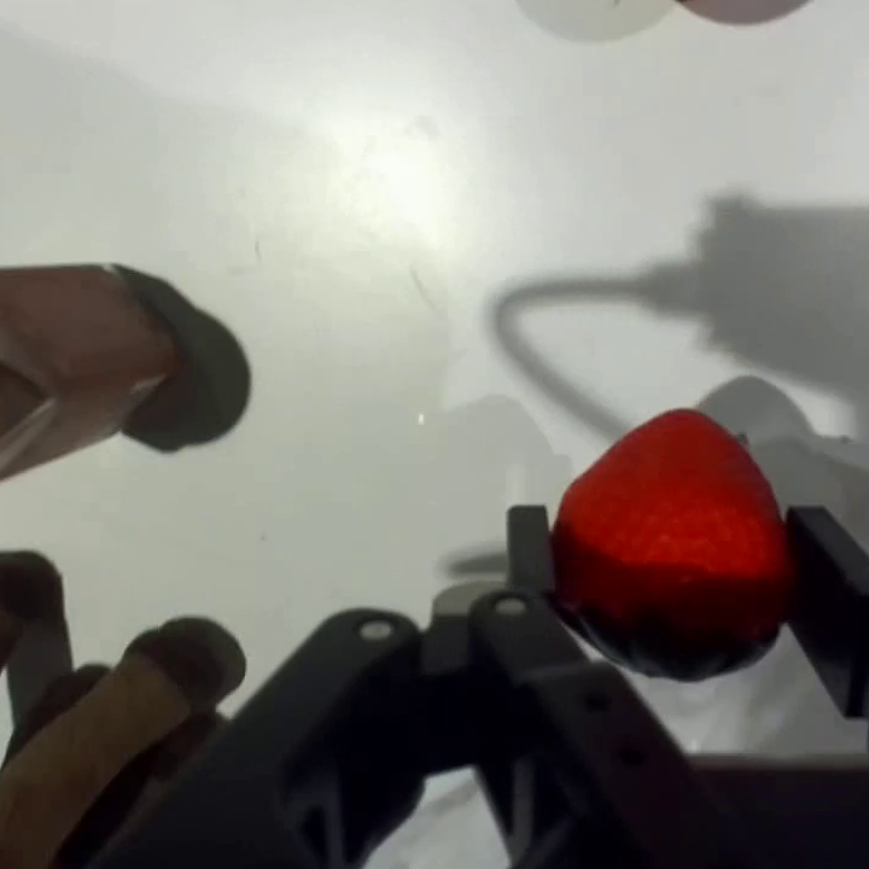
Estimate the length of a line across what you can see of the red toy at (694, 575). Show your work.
Physical size ~ 4.4 cm
Endpoints: (592, 465), (765, 653)
Apparent size = sqrt((765 - 592)**2 + (653 - 465)**2) = 255 px
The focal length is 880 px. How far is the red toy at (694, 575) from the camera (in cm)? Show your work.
Distance from the camera = focal length * physical size / apparent size = 880 * 4.4 / 255 = 15.2 cm
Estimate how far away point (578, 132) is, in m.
0.25
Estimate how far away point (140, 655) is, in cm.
27.9
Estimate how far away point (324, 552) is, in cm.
29.2
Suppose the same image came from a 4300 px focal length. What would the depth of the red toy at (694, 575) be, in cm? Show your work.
Distance from the camera = focal length * physical size / apparent size = 4300 * 4.4 / 255 = 74.2 cm
